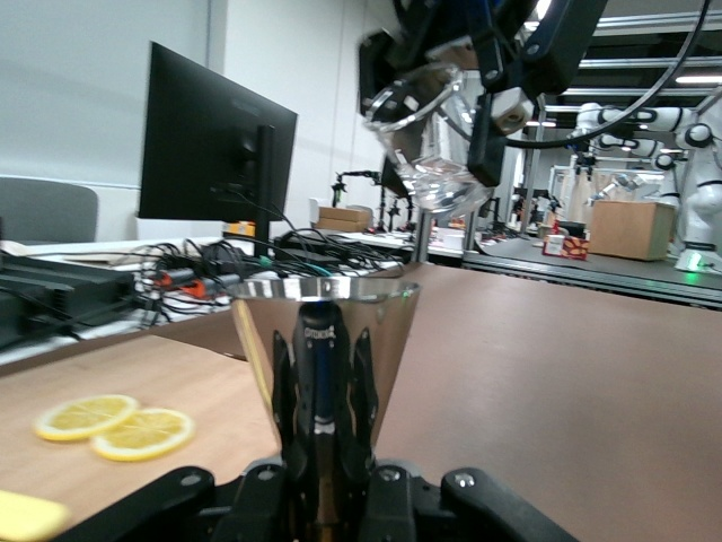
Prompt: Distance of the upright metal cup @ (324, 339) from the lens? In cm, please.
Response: Estimated at 8.2 centimeters.

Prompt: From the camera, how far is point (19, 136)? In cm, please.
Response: Roughly 199.6 centimeters.

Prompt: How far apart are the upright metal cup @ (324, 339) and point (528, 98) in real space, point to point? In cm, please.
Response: Close to 31.0 centimeters.

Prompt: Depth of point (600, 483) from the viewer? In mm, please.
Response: About 312 millimeters from the camera.

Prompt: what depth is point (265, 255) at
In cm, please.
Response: Point (265, 255) sits about 103.4 centimeters away.

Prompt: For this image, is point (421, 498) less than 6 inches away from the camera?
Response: yes

